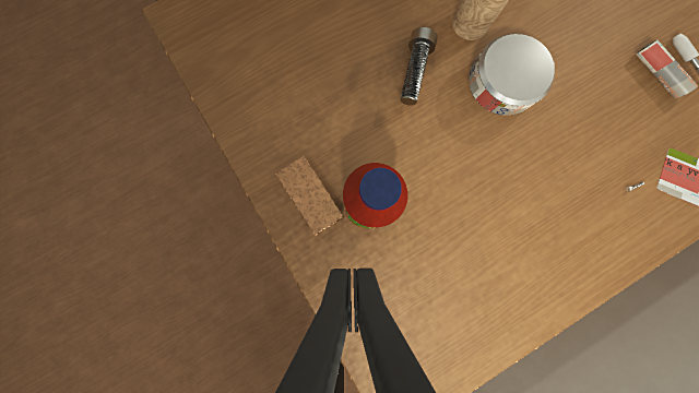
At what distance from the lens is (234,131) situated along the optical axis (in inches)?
13.50

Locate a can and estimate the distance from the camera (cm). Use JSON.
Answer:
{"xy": [511, 74], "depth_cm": 31.8}

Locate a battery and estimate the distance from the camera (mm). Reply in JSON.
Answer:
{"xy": [666, 69], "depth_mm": 340}

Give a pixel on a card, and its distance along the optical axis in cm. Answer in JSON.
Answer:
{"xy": [680, 176], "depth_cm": 34.3}

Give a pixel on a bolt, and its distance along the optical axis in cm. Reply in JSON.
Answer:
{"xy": [419, 49], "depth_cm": 33.1}

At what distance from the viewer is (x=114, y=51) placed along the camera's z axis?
3.543ft

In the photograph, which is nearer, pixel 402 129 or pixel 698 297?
pixel 402 129

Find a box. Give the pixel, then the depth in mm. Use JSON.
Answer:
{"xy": [309, 195], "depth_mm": 313}

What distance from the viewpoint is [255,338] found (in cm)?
97.0

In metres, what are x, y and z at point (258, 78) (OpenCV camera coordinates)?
(-0.109, -0.142, 0.351)

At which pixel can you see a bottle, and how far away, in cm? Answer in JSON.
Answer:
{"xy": [375, 195], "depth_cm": 21.0}

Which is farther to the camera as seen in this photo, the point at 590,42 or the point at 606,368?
the point at 606,368

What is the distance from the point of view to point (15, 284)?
98.0 cm

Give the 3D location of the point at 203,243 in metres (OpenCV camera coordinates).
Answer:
(-0.499, 0.162, 1.004)

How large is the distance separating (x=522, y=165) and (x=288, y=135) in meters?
0.275

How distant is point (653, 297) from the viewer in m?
0.620

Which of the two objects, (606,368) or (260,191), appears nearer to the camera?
(260,191)

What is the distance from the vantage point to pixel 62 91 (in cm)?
106.0

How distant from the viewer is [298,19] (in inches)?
14.19

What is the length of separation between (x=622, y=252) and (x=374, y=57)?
0.364 m

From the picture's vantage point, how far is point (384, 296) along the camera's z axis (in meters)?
0.323

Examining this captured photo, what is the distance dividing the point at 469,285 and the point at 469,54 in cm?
27.5

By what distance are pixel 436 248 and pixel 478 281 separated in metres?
0.059
